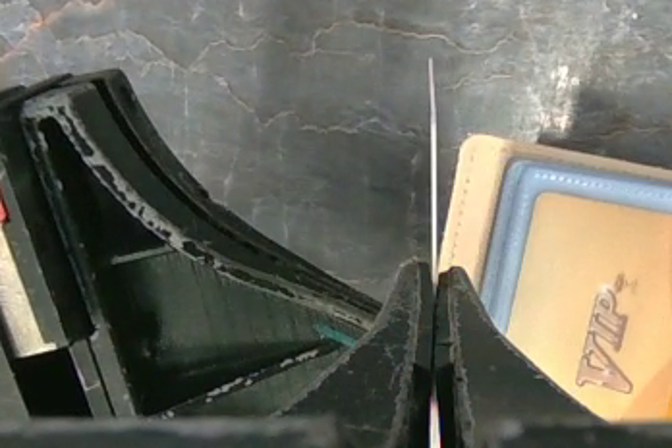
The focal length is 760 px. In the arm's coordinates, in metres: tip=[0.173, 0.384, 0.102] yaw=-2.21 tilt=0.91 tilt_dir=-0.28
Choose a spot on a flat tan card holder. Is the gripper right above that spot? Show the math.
Flat tan card holder: at (470, 203)
Spot straight below the gripper: (547, 242)
Offset right in the image ≈ -0.023 m
Offset up in the image ≈ 0.012 m
Image right, in the arm's axes = (cos(yaw), sin(yaw)) = (cos(-2.21), sin(-2.21)) = (-0.597, -0.803)
Image up, in the arm's axes = (-sin(yaw), cos(yaw)) = (0.803, -0.597)
Move = offset right × image right + offset up × image up = -0.023 × (-0.597, -0.803) + 0.012 × (0.803, -0.597) = (0.023, 0.011) m
Target = tip + move = (0.173, 0.384) + (0.023, 0.011) = (0.196, 0.395) m
Length of the move = √(0.023² + 0.011²) = 0.025 m
Lined up (within 0.02 m)? 0.025 ≥ 0.02, so no
